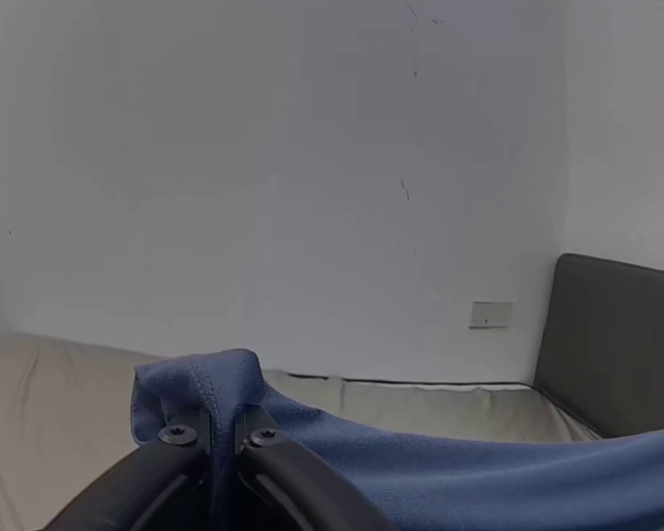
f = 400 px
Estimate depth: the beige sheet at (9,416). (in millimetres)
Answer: 693 millimetres.
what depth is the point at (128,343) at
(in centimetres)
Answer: 122.0 centimetres.
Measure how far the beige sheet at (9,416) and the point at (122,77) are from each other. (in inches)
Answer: 42.4 inches.
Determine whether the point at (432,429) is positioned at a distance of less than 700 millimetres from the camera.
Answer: No.
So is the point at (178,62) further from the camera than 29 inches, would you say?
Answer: Yes.
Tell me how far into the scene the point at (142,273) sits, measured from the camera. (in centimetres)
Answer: 119.4 centimetres.
